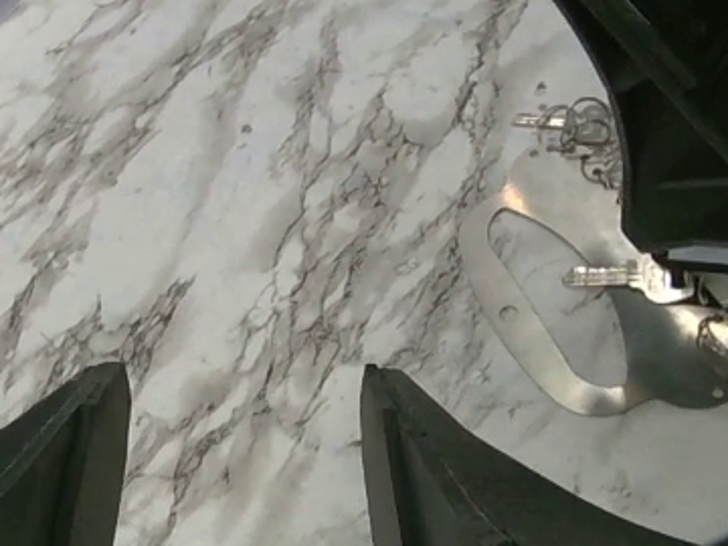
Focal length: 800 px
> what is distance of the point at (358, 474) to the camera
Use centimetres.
34.2
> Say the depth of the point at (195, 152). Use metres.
0.470
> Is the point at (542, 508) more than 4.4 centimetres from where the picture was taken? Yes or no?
Yes.
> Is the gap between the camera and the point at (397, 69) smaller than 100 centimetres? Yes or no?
Yes.
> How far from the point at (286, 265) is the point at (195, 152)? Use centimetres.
11.0
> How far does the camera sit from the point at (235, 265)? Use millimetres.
419
